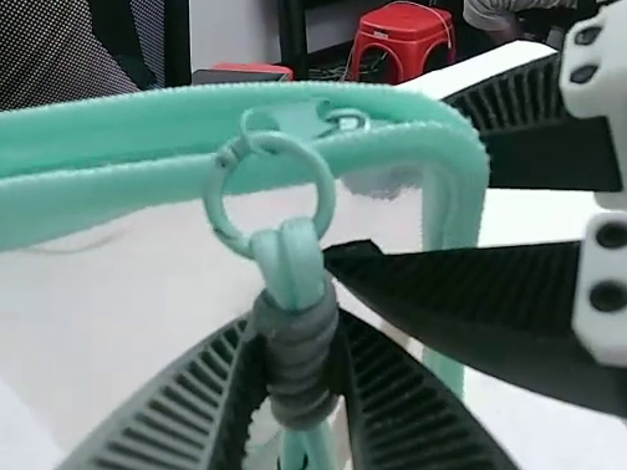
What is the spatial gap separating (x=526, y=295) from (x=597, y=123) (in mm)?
36

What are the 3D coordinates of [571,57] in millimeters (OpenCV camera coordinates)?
(47, -32, 101)

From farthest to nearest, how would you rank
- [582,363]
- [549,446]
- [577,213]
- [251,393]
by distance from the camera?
[577,213] > [549,446] > [251,393] > [582,363]

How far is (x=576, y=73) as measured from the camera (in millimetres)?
99

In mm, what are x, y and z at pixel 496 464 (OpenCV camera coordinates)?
(26, 32, 80)

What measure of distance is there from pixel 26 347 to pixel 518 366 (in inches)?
14.27

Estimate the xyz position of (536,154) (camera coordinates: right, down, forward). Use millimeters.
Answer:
(43, -15, 108)

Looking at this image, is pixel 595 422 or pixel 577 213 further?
pixel 577 213

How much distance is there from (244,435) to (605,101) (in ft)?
0.27

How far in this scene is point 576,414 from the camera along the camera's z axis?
27.5 centimetres

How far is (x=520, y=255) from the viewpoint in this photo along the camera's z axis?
90mm

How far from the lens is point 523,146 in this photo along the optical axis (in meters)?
0.11

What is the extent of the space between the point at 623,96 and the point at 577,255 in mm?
30

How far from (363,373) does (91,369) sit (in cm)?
29.0

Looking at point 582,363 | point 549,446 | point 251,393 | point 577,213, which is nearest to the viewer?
point 582,363

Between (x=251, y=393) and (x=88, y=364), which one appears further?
(x=88, y=364)

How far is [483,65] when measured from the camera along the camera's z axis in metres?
0.60

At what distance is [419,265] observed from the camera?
10.3cm

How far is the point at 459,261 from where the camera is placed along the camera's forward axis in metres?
0.10

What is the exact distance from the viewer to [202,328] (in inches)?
14.06

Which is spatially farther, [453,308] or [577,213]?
[577,213]

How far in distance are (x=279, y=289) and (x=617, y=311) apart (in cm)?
5.0

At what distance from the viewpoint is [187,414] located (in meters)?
0.09
